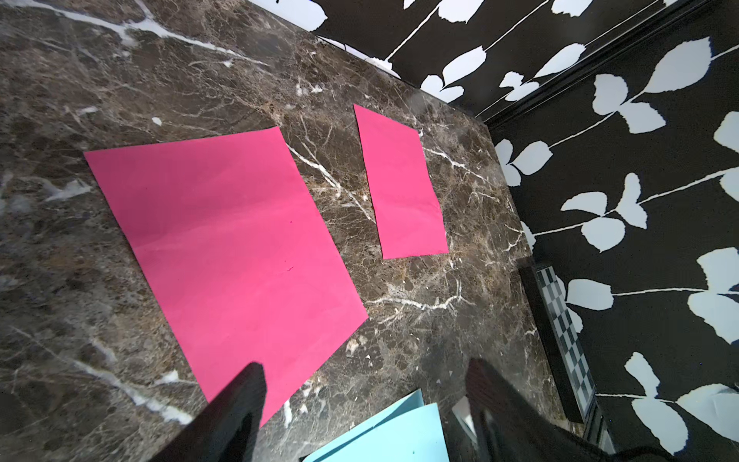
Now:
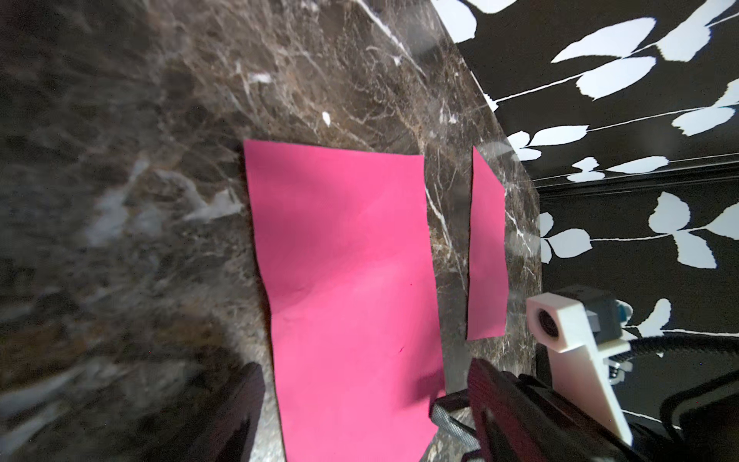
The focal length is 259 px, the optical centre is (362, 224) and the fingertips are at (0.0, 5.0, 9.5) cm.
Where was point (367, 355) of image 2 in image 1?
[246, 272]
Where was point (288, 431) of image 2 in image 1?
[173, 321]
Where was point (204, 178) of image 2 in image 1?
[56, 176]
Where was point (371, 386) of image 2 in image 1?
[259, 294]
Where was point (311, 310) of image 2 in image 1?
[173, 244]
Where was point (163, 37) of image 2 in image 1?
[5, 107]
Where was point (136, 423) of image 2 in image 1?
[38, 309]
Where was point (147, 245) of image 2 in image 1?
[23, 217]
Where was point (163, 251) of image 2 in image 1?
[35, 219]
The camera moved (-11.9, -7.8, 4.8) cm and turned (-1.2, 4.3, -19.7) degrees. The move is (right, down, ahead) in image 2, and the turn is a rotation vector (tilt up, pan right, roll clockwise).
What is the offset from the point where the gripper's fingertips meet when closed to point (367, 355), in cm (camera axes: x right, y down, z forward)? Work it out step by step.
Same point in image 1: (246, 272)
Lens distortion: small
Without the rotation = (246, 272) rotated by (1.2, -4.3, 19.7) degrees = (213, 221)
Shift in x = 213 - 367 = -154 px
Pixels from centre = 213 - 362 = -149 px
Depth = (focal length * move right - pixels from centre * move ahead) / shift = (259 * (-11.9) - (-149) * 4.8) / (-154) = (-3082.1 - (-715.2)) / (-154) = -2366.9 / (-154) = 15.4 cm
Right of the camera ≈ 0.3 cm
Down from the camera ≈ 7.3 cm
From the fingertips = (right, down, depth) - fingertips = (0.3, 7.3, 15.4) - (0.0, 5.0, 9.5) = (0.3, 2.3, 5.9) cm
Would closing now pinch that exact spot? no
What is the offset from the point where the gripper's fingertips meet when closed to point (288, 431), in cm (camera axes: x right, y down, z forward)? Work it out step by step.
Same point in image 1: (173, 321)
Lens distortion: small
Without the rotation = (173, 321) rotated by (1.2, -4.3, 19.7) degrees = (120, 244)
Shift in y = 244 - 431 = -187 px
Pixels from centre = 244 - 224 = 20 px
Depth = (focal length * move down - pixels from centre * move ahead) / shift = (259 * (-7.8) - 20 * 4.8) / (-187) = (-2020.2 - 96) / (-187) = -2116.2 / (-187) = 11.3 cm
Right of the camera ≈ -3.2 cm
Down from the camera ≈ 8.5 cm
From the fingertips = (right, down, depth) - fingertips = (-3.2, 8.5, 11.3) - (0.0, 5.0, 9.5) = (-3.2, 3.5, 1.8) cm
Would closing now pinch that exact spot? no
